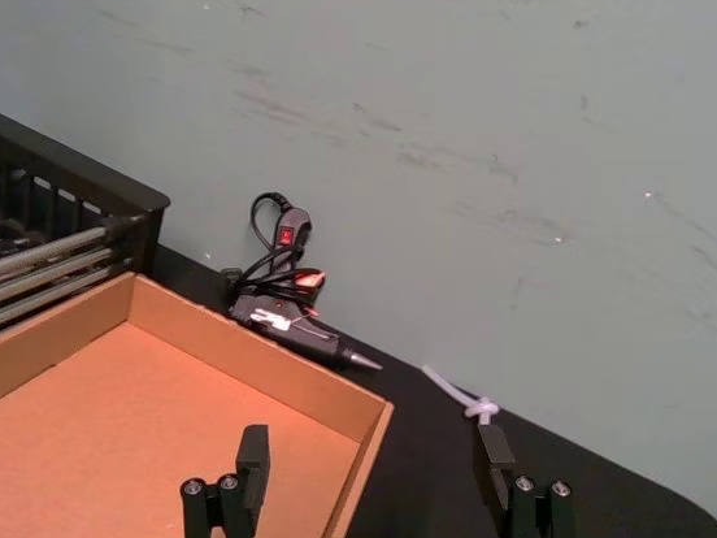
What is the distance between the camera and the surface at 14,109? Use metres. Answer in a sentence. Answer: It's 0.492 m away.
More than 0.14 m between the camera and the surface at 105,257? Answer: Yes.
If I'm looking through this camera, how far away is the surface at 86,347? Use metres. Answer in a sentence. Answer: I'd say 0.327 m.
